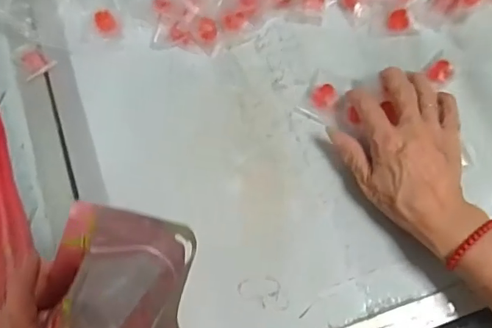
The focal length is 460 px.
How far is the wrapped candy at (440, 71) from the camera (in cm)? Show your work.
Edges: (430, 81), (450, 62)
Real size ≈ 2.6 cm
Apparent size = √((450 − 430)² + (81 − 62)²) = 28 px
Depth = focal length × real size / apparent size = 460 × 2.6 / 28 = 42.7 cm
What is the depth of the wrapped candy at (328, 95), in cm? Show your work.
Edges: (335, 74), (313, 120)
Real size ≈ 4.7 cm
Apparent size = √((335 − 313)² + (120 − 74)²) = 51 px
Depth = focal length × real size / apparent size = 460 × 4.7 / 51 = 42.4 cm
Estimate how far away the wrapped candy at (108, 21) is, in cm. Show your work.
Edges: (106, 9), (106, 37)
Real size ≈ 2.8 cm
Apparent size = 37 − 9 = 28 px
Depth = focal length × real size / apparent size = 460 × 2.8 / 28 = 46.0 cm
